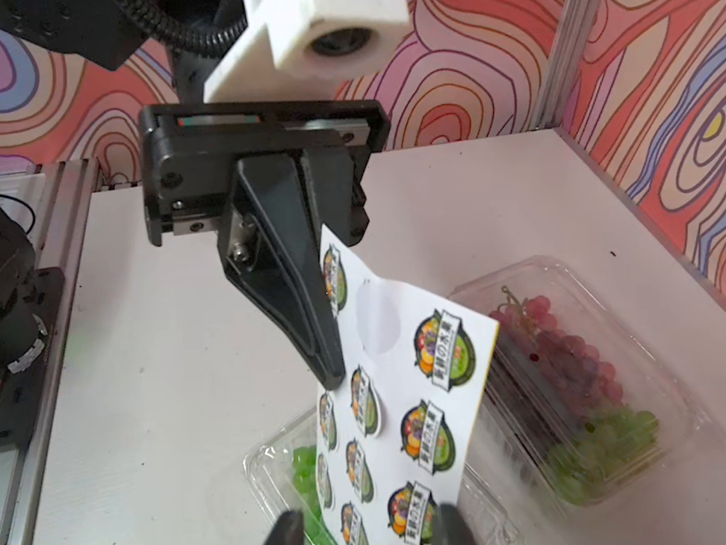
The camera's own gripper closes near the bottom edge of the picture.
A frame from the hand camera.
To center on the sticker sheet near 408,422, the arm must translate right.
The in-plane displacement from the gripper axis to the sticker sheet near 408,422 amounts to 0.010 metres right and 0.028 metres down.
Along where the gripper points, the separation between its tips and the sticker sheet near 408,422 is 0.055 metres.
